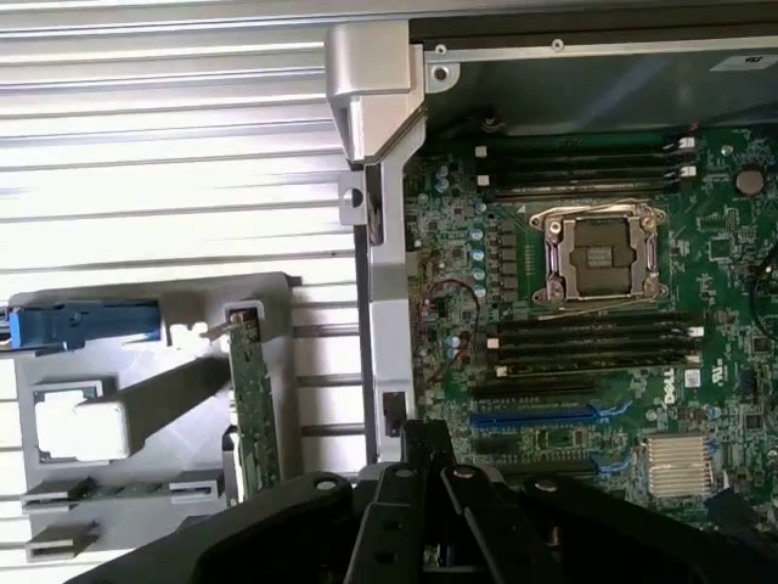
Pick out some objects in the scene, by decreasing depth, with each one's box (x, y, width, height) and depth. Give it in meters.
- white square chip: [684, 369, 17, 19], 0.355 m
- silver heatsink: [648, 434, 63, 64], 0.353 m
- green circuit board: [405, 127, 373, 400], 0.352 m
- blue plastic connector: [468, 401, 163, 28], 0.351 m
- green circuit board: [230, 309, 51, 190], 0.319 m

